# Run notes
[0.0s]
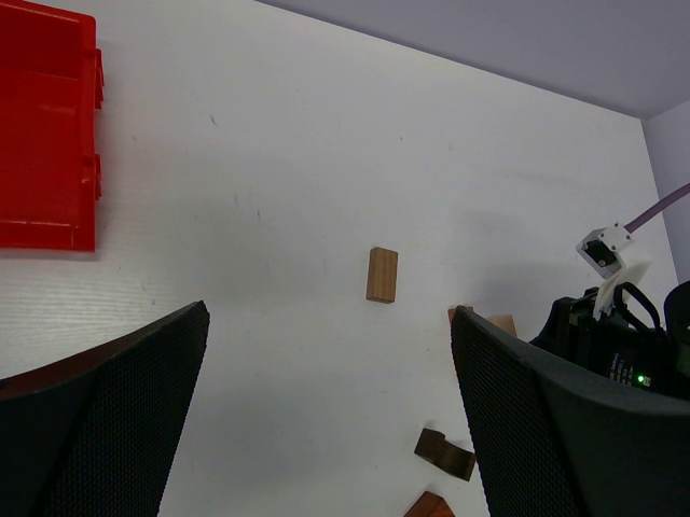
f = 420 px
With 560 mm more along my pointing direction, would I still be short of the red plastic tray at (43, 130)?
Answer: no
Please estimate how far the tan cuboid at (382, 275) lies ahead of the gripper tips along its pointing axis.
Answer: ~212 mm
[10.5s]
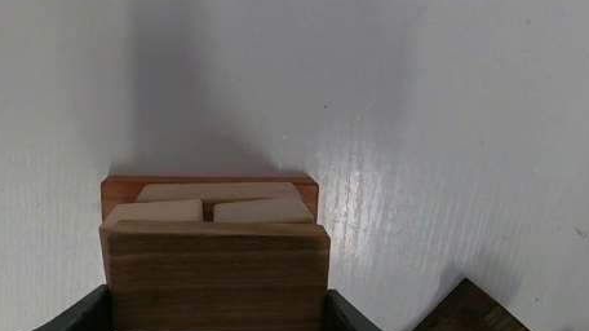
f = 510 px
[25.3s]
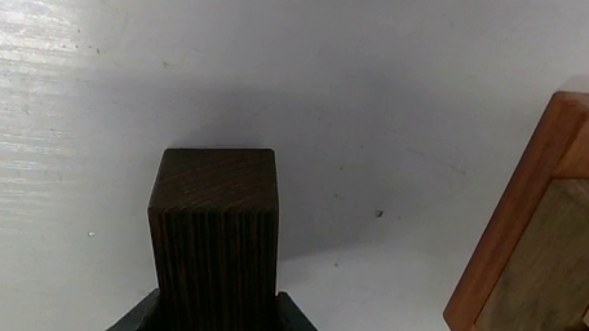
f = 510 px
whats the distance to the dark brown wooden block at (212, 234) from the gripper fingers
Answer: ~36 mm
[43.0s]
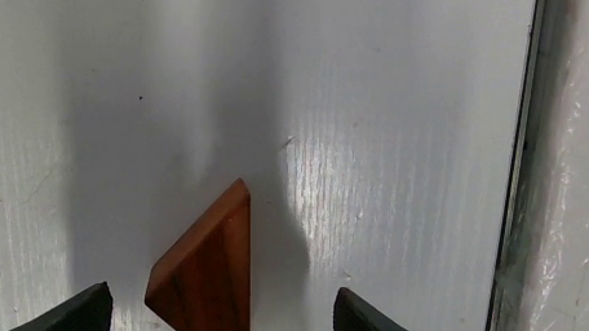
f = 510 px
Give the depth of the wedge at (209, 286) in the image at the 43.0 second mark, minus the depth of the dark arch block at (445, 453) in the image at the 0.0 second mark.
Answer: -327 mm
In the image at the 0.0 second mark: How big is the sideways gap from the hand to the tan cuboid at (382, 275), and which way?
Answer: right by 47 mm
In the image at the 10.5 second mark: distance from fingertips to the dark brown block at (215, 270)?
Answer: ~17 mm
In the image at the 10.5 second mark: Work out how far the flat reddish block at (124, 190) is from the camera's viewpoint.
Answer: ~205 mm
